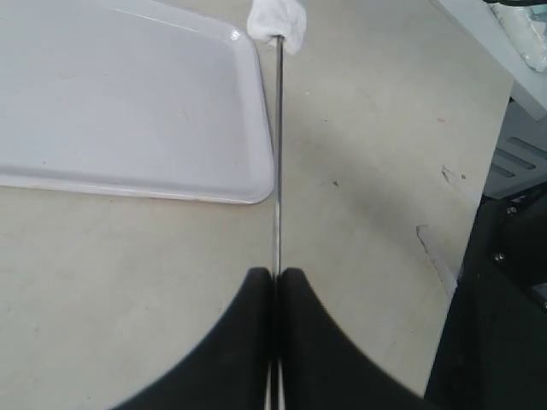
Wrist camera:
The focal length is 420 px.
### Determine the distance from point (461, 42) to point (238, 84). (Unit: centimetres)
~45.4 cm.

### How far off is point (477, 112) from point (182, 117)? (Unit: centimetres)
~43.6 cm.

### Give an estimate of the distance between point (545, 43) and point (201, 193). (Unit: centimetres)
~72.3 cm.

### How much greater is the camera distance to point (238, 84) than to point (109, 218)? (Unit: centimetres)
~11.0 cm.

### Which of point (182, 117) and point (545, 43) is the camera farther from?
Point (545, 43).

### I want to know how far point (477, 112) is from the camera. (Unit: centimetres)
~58.7 cm.

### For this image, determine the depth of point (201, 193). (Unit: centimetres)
~30.9 cm.

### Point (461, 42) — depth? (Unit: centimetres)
~66.8 cm.

